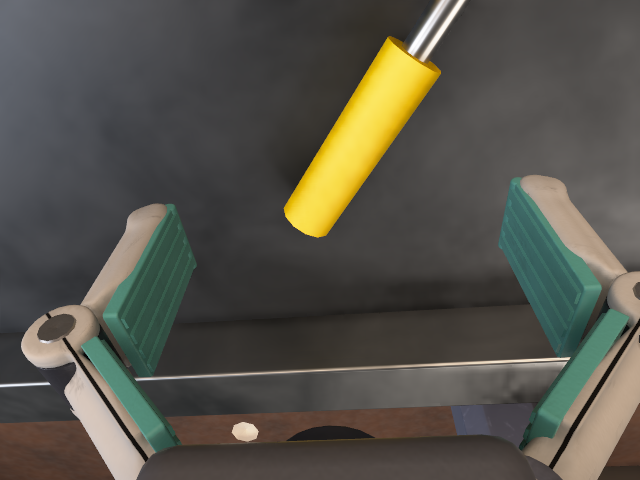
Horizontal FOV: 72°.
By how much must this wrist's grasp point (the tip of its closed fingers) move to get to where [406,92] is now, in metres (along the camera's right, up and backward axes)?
(0.020, 0.039, 0.003)

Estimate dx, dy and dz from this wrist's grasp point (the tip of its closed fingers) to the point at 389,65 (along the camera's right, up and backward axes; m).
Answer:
(0.014, 0.046, 0.005)

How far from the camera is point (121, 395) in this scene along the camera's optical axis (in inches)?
3.21

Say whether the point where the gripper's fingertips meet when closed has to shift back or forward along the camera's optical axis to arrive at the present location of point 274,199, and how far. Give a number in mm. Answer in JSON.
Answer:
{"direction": "forward", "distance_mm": 46}

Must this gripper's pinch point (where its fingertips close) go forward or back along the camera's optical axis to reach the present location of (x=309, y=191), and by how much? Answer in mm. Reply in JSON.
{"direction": "forward", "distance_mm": 21}

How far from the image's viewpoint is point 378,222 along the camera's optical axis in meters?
0.19

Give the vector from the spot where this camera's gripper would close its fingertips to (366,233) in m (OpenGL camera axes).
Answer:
(0.014, -0.003, -0.057)

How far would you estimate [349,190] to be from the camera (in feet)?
0.51

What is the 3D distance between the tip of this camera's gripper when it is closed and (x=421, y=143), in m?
0.05

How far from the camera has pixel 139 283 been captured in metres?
0.11

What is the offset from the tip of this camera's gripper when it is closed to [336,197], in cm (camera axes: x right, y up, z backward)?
(-0.1, 0.9, -2.0)

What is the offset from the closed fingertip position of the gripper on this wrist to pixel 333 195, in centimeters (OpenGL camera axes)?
(-0.2, 1.0, -1.9)

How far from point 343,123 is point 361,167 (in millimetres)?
16

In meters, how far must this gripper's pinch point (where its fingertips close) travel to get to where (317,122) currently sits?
0.04

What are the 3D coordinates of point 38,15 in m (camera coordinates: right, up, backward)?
(-0.089, 0.071, -0.140)

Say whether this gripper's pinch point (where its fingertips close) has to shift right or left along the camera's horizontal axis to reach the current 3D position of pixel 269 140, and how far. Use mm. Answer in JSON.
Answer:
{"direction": "left", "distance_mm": 25}

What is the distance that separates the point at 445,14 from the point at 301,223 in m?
0.08

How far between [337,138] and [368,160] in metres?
0.01

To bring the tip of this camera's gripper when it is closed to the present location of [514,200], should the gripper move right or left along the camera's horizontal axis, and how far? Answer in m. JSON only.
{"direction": "right", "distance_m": 0.047}

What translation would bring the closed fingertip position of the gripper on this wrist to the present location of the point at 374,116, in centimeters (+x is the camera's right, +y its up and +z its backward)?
(1.1, 3.3, -0.2)
